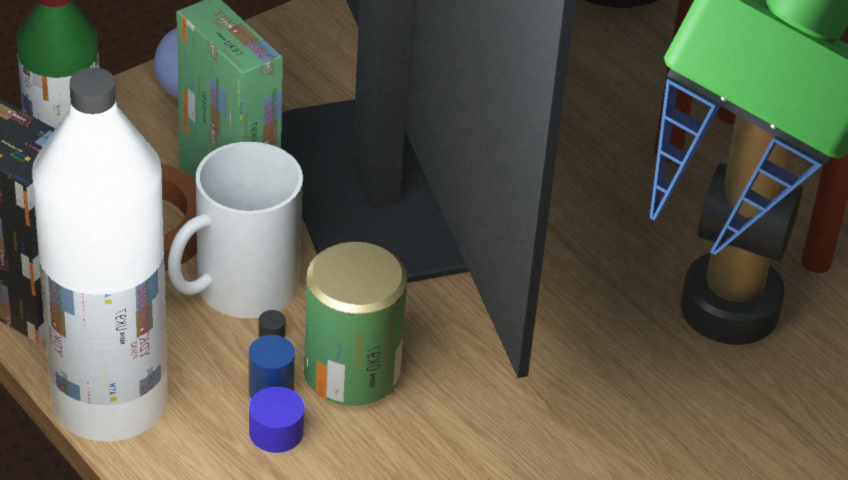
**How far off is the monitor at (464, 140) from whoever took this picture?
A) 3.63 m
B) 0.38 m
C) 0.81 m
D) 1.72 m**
D

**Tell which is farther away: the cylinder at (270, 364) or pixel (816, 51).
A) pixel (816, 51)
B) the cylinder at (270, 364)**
B

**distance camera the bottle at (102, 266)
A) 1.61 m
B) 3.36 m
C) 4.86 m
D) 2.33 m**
A

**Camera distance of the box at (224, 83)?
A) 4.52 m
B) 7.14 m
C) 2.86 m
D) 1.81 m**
D

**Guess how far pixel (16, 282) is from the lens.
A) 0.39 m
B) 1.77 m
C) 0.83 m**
B

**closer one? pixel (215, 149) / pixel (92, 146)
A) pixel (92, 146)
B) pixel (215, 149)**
A

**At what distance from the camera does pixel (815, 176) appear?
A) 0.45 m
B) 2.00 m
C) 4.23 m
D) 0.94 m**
B

